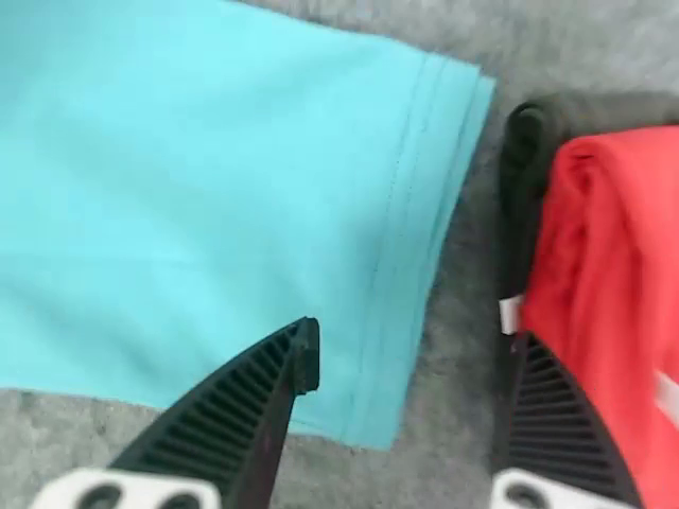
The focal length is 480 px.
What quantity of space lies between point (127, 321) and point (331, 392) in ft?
0.28

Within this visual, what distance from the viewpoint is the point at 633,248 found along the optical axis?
0.472 ft

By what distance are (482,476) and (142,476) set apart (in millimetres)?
176

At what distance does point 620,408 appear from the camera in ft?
0.51

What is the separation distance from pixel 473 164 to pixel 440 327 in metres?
0.07

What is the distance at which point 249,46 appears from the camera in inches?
7.31

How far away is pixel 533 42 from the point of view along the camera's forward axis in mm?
203

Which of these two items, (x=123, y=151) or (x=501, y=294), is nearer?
(x=123, y=151)

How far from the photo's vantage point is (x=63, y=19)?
175 mm

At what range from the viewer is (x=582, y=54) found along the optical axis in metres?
0.21

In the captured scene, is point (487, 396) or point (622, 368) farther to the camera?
point (487, 396)

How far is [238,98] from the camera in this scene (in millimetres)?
186

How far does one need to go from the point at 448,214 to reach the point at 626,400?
0.302 feet

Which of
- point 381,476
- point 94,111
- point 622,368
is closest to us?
point 622,368

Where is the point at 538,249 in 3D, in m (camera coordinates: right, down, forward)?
(0.068, -0.002, 0.173)

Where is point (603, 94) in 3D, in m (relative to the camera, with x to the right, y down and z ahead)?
(0.111, -0.070, 0.210)

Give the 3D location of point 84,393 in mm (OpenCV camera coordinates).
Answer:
(-101, 53, 183)

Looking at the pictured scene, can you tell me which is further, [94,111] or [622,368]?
[94,111]

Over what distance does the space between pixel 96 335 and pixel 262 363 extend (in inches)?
4.17

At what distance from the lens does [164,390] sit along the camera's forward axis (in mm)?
188

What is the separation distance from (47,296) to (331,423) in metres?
0.12

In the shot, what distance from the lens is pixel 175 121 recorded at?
0.18m

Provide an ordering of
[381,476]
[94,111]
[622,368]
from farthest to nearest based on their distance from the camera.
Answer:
[381,476]
[94,111]
[622,368]
